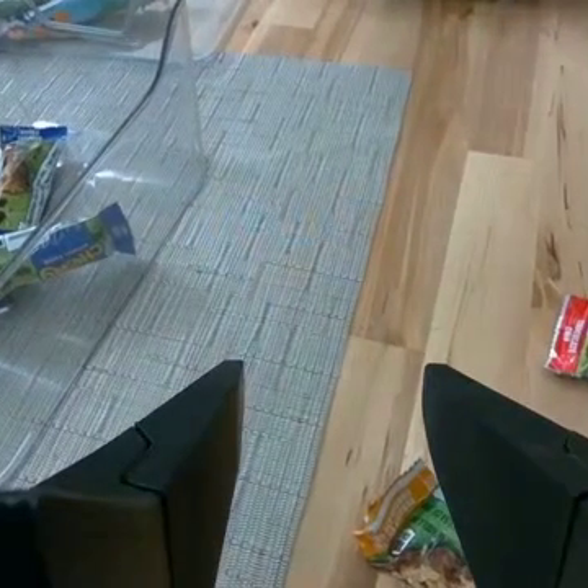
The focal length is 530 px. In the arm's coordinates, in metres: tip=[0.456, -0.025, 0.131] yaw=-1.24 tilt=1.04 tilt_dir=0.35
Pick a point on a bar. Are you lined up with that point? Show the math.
Bar: pixel (415, 526)
Going straight down, the gripper lands at: (338, 549)
Offset right in the image ≈ 0.028 m
Offset up in the image ≈ 0.003 m
Image right, in the arm's axes = (cos(yaw), sin(yaw)) = (cos(-1.24), sin(-1.24)) = (0.325, -0.946)
Image up, in the arm's axes = (-sin(yaw), cos(yaw)) = (0.946, 0.325)
Move = offset right · image right + offset up · image up = 0.028 · (0.325, -0.946) + 0.003 · (0.946, 0.325) = (0.012, -0.026) m
Target = tip + move = (0.456, -0.025) + (0.012, -0.026) = (0.468, -0.051) m
Length of the move = √(0.012² + (-0.026)²) = 0.029 m
Lined up (within 0.02 m)? 0.029 ≥ 0.02, so no
